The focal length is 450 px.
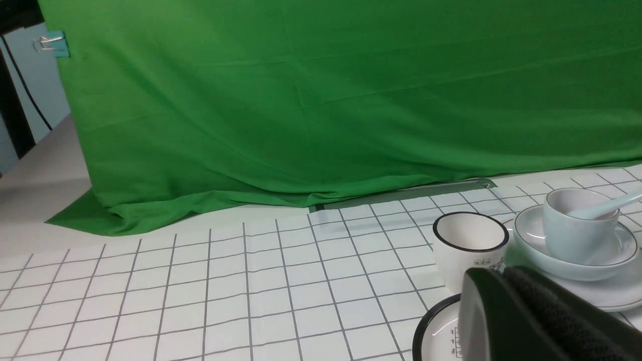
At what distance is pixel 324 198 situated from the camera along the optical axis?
0.692 meters

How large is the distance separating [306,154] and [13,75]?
92.8cm

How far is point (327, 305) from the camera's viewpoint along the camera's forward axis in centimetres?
50.4

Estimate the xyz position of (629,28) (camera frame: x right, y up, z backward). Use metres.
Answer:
(0.454, 0.234, -0.671)

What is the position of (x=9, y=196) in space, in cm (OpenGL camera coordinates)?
(-52.3, -1.8, -76.0)

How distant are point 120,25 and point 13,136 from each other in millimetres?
733

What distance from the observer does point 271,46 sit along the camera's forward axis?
2.025 ft

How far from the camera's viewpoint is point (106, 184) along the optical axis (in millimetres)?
671

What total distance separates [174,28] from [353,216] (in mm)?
350

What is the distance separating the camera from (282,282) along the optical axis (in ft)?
1.776

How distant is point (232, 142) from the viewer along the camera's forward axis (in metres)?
0.667

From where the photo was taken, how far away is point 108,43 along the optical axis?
0.590m

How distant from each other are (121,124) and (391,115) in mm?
388

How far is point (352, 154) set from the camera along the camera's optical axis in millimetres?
698

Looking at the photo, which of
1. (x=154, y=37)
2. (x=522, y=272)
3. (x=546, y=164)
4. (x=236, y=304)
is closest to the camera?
(x=522, y=272)

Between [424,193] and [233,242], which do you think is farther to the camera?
[424,193]

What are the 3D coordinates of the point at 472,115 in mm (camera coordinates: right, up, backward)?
(231, 109, -701)

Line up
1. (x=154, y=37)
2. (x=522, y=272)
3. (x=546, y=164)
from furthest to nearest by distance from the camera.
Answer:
(x=546, y=164) → (x=154, y=37) → (x=522, y=272)

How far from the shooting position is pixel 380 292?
1.698 ft

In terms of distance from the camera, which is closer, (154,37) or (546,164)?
(154,37)

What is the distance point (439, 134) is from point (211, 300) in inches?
16.45

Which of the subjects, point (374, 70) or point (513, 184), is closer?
point (374, 70)

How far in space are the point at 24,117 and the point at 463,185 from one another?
1.083 m
